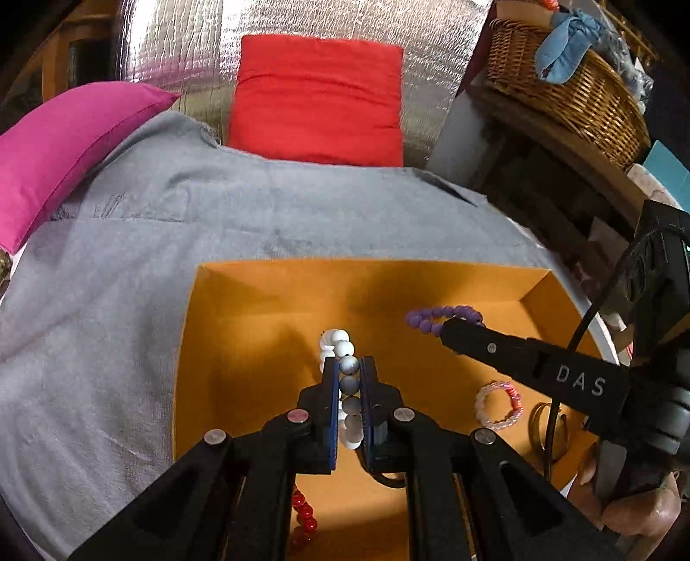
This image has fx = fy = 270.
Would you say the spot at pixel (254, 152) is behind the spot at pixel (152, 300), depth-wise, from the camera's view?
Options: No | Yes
Yes
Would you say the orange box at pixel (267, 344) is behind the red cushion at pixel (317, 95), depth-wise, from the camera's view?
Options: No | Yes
No
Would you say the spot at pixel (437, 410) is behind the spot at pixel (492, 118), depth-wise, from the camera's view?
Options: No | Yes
No
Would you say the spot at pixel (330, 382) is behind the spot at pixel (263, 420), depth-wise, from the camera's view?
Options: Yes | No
No
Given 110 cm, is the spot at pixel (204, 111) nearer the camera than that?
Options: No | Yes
Yes
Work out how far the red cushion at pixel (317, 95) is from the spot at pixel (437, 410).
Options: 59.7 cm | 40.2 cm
59.7 cm
